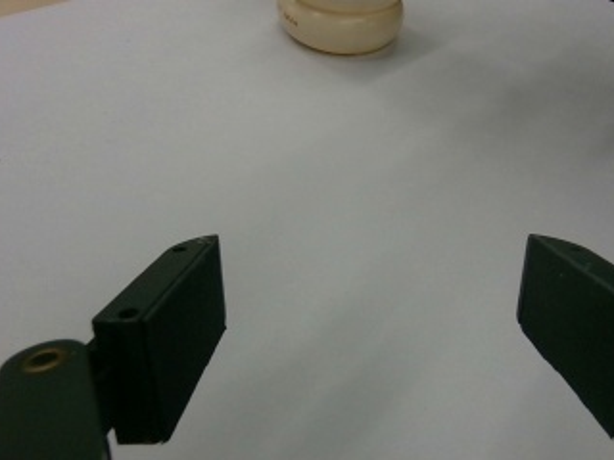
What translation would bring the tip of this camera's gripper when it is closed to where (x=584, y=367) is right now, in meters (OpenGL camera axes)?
(0.036, -0.020, 0.035)

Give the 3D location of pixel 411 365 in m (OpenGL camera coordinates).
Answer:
(0.045, -0.058, -0.176)

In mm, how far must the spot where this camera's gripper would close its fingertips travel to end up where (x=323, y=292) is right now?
87

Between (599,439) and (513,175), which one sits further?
(513,175)

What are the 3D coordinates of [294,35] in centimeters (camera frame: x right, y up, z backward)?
(-0.9, 15.2, -32.7)

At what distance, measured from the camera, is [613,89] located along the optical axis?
0.328 m

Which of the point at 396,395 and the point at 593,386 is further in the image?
the point at 396,395

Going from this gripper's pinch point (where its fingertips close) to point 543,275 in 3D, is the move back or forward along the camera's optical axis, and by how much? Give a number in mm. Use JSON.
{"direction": "back", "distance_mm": 23}

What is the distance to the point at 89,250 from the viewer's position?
0.664ft

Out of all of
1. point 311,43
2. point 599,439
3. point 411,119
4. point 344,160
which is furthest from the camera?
point 311,43

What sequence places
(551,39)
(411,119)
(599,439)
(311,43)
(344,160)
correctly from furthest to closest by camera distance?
(551,39)
(311,43)
(411,119)
(344,160)
(599,439)

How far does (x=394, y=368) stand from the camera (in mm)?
174

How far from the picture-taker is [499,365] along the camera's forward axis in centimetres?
17.8

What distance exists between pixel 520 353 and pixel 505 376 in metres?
0.015

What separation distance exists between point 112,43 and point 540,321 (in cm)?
33.5

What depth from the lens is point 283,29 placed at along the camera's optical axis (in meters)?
0.349

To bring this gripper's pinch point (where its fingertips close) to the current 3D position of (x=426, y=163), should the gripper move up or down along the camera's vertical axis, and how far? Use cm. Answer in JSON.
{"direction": "up", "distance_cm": 4.9}

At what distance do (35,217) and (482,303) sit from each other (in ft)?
0.727

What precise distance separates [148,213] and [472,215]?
176mm

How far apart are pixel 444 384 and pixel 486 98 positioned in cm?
22.8

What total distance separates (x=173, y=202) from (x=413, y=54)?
0.236 metres

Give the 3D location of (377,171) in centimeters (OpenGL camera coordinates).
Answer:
(4.3, 3.5, -24.9)

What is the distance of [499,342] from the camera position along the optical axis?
0.185m

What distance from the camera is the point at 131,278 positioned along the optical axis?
19.3 cm

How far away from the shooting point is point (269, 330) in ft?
0.599

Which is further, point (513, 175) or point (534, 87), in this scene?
point (534, 87)

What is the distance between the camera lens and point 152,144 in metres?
0.250
